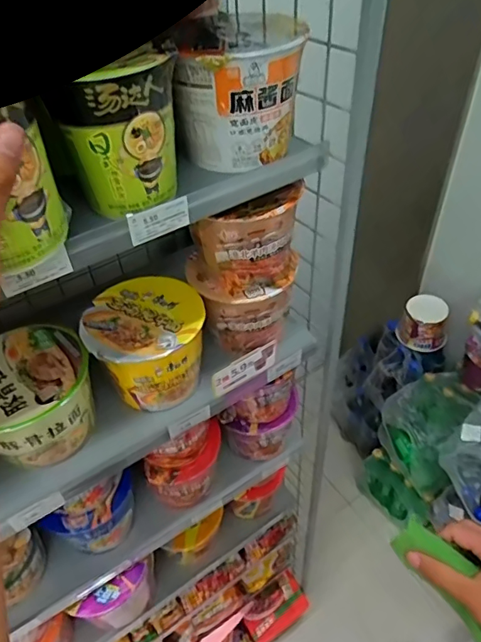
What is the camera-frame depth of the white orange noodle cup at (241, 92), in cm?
44.0
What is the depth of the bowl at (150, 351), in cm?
56.9
